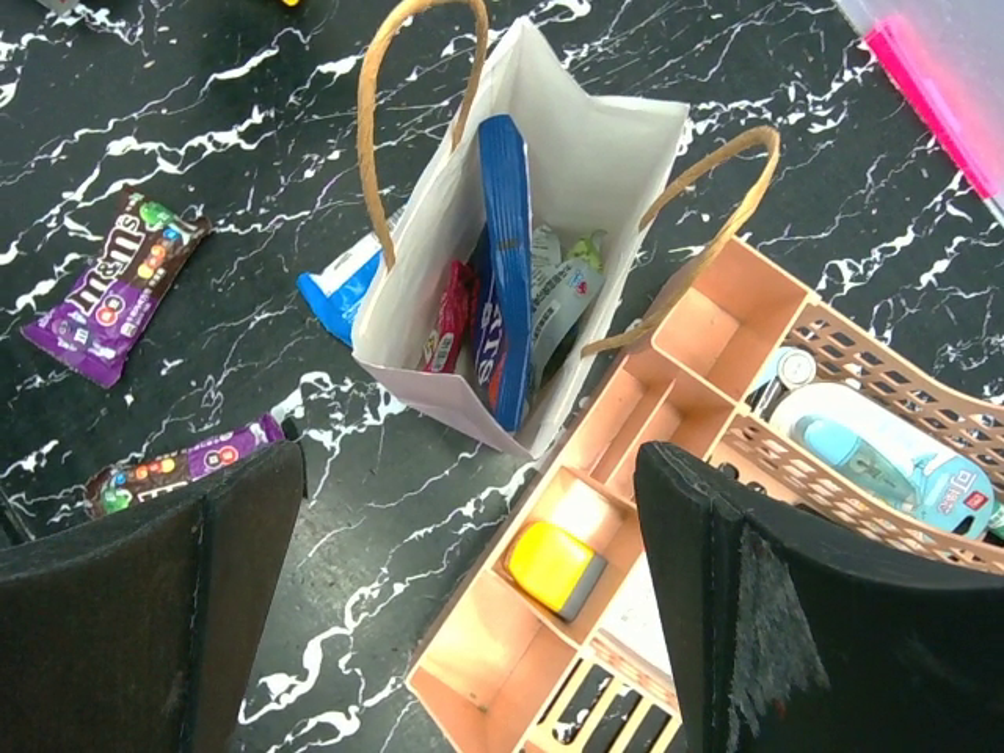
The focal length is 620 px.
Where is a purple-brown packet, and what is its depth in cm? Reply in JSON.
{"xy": [91, 330], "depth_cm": 39.1}
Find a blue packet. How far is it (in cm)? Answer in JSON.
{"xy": [504, 320], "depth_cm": 26.6}
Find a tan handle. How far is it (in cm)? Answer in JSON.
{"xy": [371, 69], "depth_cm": 15.2}
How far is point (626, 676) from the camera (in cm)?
33.2
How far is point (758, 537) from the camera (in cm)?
8.6
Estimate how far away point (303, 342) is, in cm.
42.1
